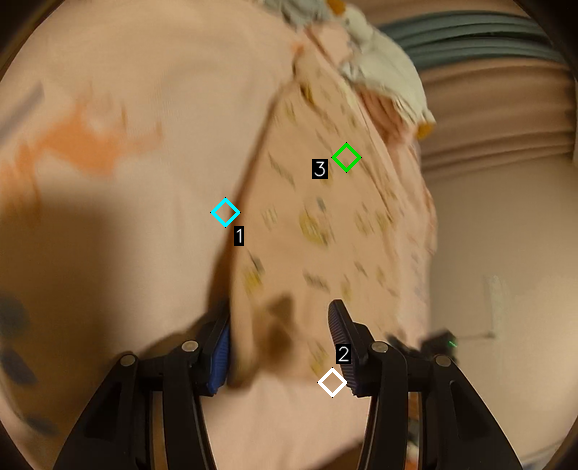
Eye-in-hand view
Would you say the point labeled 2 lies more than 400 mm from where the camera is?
No
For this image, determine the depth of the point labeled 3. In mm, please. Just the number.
270
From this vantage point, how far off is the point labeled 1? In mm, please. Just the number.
114
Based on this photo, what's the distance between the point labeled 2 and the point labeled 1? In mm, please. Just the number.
168
